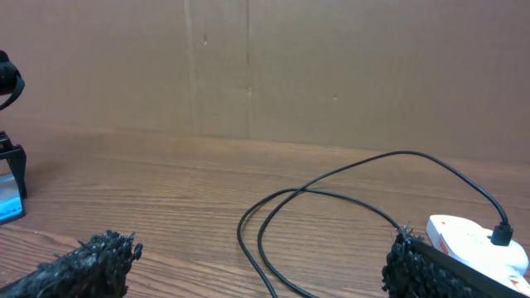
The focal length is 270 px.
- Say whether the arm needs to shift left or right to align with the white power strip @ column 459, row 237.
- right
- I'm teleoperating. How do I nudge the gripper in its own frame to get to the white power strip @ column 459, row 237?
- right 21.2 cm, then down 13.6 cm, then forward 15.2 cm
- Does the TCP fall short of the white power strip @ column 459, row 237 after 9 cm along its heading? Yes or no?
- yes
